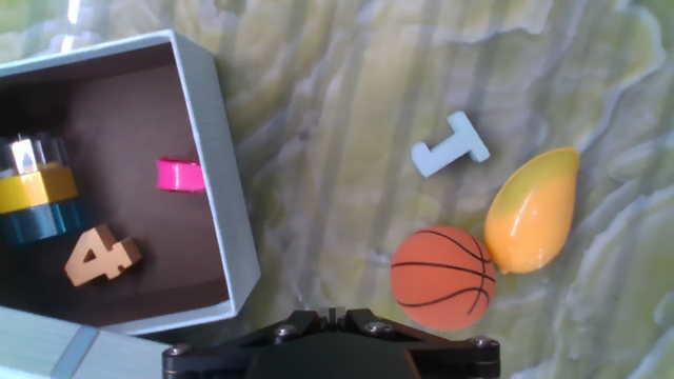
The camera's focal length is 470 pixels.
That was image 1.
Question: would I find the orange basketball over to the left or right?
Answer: right

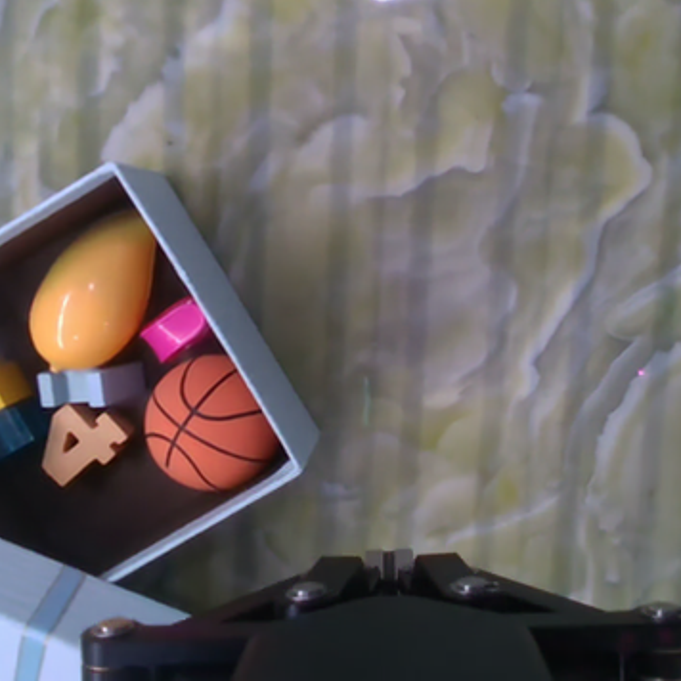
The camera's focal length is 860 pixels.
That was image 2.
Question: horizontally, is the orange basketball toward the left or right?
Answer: left

